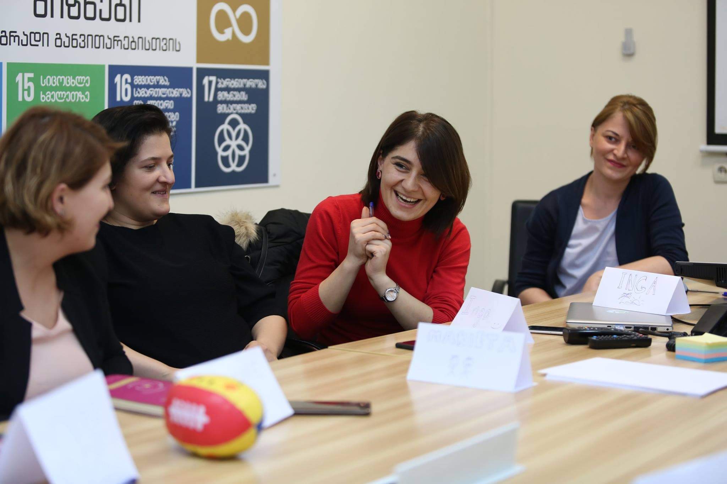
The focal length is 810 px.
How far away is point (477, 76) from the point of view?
4.72m

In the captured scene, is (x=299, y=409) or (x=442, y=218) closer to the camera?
(x=299, y=409)

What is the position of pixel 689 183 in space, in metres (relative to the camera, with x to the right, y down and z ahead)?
(1.70, -0.31, 4.25)

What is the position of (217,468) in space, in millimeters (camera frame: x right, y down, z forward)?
(-188, 293, 1051)

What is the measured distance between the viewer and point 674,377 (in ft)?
5.02

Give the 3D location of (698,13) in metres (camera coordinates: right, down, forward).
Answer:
(1.70, -1.16, 4.14)

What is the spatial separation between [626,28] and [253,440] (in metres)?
3.90

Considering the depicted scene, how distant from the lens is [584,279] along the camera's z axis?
2.93m

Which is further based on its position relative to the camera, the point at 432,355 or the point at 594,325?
the point at 594,325

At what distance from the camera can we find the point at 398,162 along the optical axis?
88.5 inches

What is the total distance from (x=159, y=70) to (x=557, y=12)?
2.53 meters

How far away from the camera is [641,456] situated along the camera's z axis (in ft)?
3.70

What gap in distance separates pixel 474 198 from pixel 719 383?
3.36 meters

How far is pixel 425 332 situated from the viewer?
1.49 m

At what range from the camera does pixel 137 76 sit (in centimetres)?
290

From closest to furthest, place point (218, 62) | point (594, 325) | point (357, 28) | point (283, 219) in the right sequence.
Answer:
point (594, 325)
point (283, 219)
point (218, 62)
point (357, 28)

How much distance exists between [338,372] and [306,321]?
0.68m

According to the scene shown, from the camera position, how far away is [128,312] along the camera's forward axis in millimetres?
2010

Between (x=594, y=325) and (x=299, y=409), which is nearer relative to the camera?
(x=299, y=409)

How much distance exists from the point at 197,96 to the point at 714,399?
230cm

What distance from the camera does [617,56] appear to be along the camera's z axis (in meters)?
4.40

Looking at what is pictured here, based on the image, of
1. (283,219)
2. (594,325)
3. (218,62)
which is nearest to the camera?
(594,325)

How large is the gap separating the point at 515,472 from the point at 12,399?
82cm
